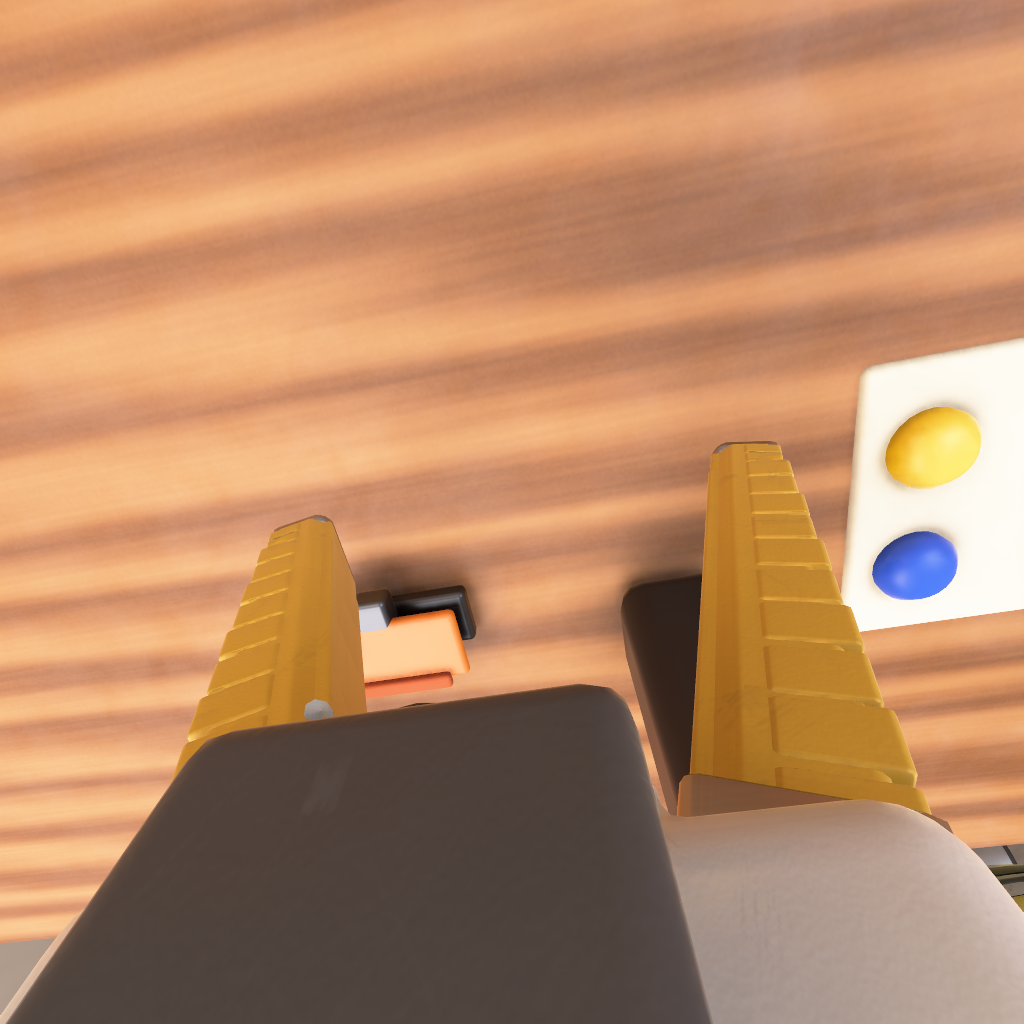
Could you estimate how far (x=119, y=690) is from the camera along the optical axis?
297mm

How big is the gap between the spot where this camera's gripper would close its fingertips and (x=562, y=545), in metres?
0.086

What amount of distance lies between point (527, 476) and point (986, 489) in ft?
0.680

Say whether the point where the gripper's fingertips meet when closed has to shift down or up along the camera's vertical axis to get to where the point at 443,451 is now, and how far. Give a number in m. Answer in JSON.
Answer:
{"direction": "up", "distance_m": 0.030}

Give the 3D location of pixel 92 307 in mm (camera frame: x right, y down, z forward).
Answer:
(-171, -83, 209)

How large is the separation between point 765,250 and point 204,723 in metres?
0.229

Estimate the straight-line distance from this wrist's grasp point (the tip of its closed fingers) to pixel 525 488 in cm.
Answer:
7.1

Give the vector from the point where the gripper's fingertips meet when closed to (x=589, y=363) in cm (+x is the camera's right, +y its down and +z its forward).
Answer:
(2.9, -6.4, 4.5)

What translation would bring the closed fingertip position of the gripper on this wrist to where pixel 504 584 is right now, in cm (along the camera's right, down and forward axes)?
(-0.7, 3.5, 9.2)

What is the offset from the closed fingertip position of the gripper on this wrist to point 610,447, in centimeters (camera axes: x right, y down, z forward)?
(4.1, -3.1, 6.1)

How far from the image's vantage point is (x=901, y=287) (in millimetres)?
200

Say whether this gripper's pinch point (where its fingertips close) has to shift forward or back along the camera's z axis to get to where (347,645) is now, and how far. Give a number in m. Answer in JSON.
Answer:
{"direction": "back", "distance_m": 0.048}

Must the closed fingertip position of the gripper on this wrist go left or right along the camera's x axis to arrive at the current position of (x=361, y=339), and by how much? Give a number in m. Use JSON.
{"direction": "left", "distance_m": 0.065}

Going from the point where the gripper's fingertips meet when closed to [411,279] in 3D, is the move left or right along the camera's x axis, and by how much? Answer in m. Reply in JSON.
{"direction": "left", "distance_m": 0.043}

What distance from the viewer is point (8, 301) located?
20.8 centimetres

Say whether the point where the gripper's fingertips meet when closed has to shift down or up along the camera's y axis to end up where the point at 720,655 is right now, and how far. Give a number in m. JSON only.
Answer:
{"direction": "down", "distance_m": 0.020}

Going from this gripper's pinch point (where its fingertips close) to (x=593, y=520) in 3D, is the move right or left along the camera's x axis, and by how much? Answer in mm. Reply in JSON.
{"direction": "right", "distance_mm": 36}

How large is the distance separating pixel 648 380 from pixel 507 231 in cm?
8.1

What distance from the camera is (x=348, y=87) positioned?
0.580 ft

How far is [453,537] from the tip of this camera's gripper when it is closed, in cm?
8.8
